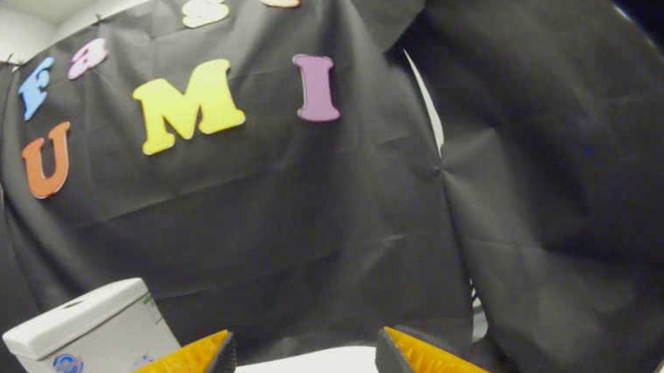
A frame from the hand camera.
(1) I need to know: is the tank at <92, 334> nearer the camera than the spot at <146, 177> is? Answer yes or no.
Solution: yes
